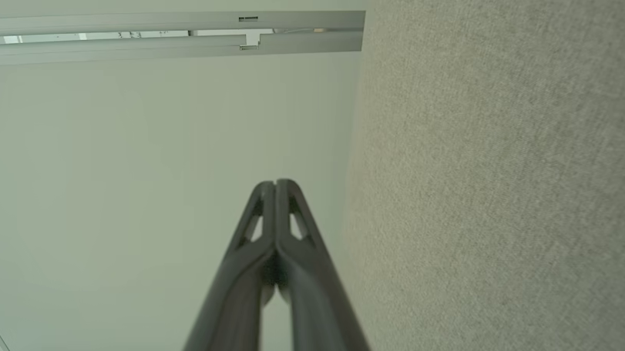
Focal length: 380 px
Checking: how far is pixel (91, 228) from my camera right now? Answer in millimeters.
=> 829 millimeters
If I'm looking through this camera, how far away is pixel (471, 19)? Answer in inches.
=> 8.5 inches
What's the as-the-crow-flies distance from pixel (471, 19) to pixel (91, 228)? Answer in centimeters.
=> 88.7 centimeters
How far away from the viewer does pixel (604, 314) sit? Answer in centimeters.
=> 15.4 centimeters
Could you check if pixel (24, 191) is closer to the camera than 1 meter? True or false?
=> true
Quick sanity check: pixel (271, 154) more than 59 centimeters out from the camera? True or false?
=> true
